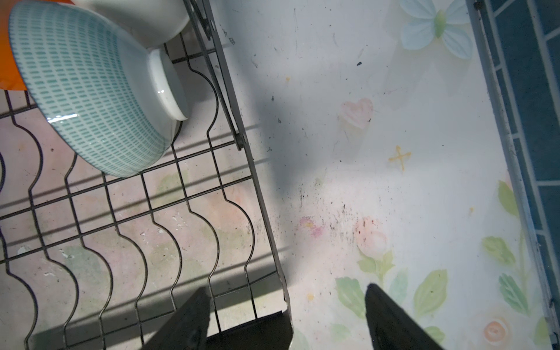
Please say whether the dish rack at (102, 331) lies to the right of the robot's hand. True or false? false
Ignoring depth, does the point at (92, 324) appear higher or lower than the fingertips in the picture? lower
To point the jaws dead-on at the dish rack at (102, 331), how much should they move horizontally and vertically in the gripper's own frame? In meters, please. left: 0.189 m / down: 0.132 m
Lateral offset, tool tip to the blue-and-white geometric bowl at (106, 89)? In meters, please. left: 0.110 m
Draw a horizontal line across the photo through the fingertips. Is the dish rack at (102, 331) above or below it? below
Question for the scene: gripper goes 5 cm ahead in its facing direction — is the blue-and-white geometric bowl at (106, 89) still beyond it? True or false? true
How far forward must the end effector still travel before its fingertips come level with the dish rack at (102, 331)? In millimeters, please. approximately 53 mm
